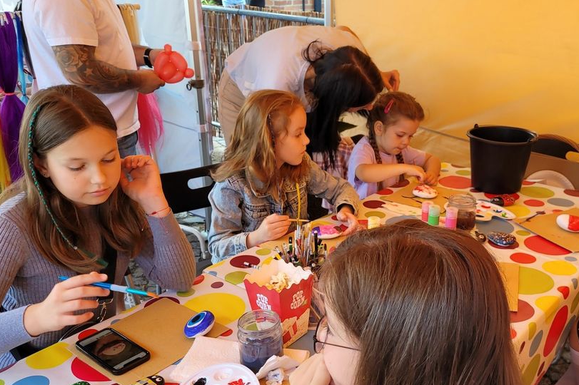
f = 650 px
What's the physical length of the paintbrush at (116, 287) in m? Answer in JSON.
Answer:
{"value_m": 0.173}
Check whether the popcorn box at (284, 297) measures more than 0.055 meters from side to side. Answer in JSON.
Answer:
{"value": true}
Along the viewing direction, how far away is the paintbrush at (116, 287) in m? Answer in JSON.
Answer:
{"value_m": 1.115}
